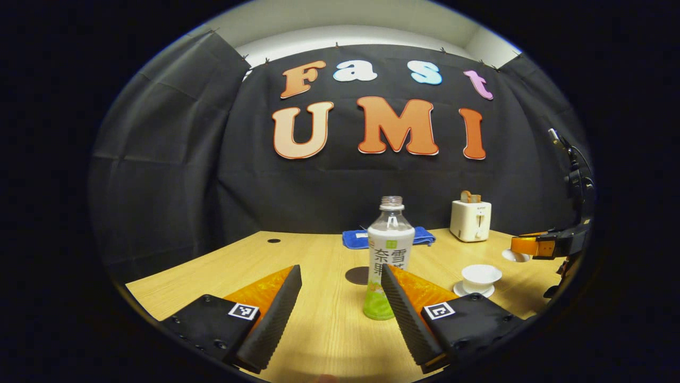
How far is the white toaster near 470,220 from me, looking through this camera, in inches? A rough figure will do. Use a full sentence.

The white toaster near 470,220 is at a depth of 20 in.

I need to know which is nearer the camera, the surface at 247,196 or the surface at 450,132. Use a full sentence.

Between the surface at 450,132 and the surface at 247,196, the nearer to the camera turns out to be the surface at 450,132.

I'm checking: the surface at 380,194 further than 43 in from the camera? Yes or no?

no

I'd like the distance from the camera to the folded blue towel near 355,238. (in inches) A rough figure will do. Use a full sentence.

The estimated depth of the folded blue towel near 355,238 from the camera is 25 in.

